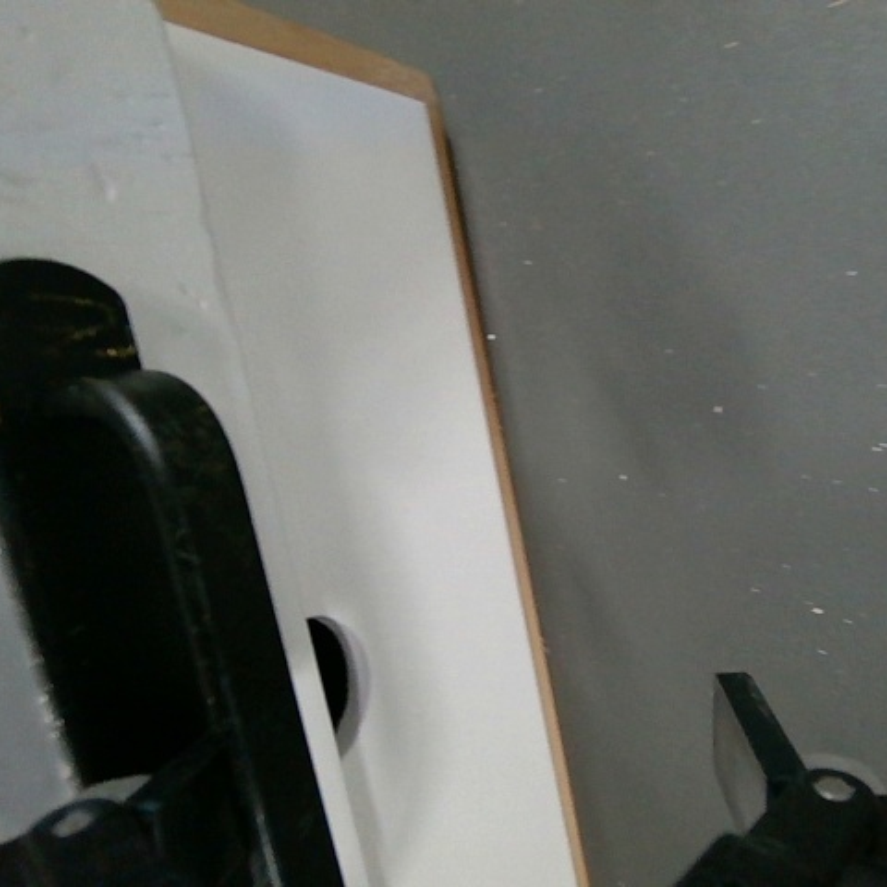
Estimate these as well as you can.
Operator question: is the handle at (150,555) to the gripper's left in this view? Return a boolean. true
